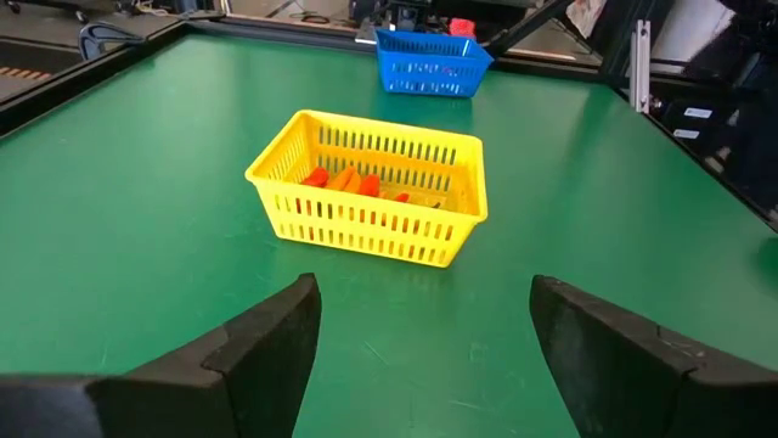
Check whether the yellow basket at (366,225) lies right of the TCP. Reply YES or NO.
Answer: NO
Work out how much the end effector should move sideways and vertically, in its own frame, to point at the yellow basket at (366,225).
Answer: left by 1.1 inches and down by 1.4 inches
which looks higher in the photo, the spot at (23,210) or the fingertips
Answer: the spot at (23,210)
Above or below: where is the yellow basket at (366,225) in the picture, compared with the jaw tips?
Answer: above
